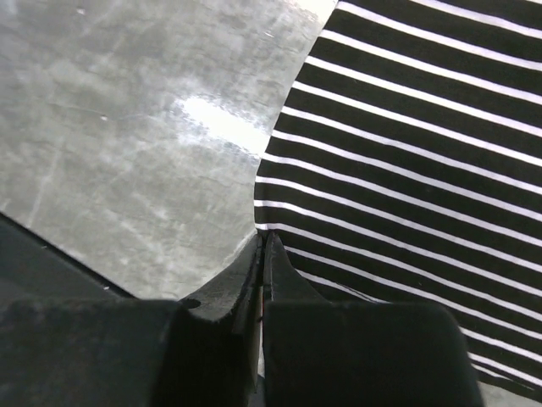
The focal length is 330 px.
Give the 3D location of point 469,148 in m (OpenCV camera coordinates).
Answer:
(0.070, -0.019, 0.121)

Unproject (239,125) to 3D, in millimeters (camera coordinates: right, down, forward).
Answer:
(-16, -32, 142)

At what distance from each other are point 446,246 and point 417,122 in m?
0.051

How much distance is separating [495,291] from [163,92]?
6.41 inches

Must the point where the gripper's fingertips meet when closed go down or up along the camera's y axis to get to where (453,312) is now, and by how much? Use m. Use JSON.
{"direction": "down", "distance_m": 0.029}

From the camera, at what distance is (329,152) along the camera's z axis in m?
0.134

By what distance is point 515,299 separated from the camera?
0.134 m

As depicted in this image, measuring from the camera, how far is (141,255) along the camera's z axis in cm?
17.3

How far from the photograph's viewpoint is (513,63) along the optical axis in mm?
110

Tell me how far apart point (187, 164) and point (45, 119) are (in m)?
0.076

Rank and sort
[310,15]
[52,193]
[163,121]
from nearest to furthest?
[310,15] < [163,121] < [52,193]

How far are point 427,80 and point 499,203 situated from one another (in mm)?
53

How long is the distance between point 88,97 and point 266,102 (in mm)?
84

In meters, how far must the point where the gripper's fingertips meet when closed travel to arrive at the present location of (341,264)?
0.035

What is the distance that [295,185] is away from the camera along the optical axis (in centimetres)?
14.2

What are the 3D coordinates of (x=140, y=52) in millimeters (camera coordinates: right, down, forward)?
(-59, -64, 141)

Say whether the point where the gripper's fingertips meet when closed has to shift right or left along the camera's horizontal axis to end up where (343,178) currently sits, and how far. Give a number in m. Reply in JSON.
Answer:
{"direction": "right", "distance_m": 0.032}

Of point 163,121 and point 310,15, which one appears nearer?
point 310,15

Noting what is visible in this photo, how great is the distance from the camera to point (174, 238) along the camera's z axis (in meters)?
0.166

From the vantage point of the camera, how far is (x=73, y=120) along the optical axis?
15.7cm

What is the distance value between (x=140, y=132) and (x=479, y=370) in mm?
188

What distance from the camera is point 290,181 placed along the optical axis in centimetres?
14.2

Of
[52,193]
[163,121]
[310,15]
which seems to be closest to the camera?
[310,15]

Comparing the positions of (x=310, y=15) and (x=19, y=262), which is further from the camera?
(x=19, y=262)

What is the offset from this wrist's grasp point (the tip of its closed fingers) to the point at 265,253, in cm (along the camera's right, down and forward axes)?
(0.1, 0.0, -3.0)

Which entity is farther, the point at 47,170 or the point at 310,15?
the point at 47,170

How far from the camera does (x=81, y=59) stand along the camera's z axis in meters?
0.147
